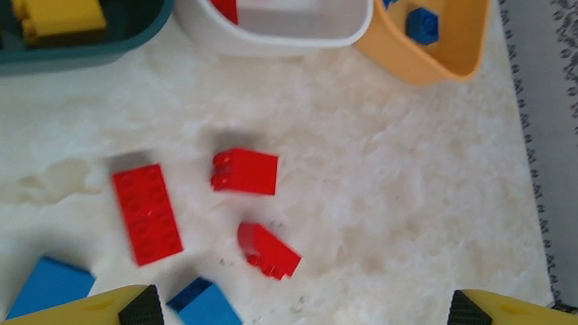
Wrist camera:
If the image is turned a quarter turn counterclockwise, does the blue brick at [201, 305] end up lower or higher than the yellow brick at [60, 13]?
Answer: higher
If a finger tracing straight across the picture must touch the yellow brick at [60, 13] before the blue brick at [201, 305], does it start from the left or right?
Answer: left
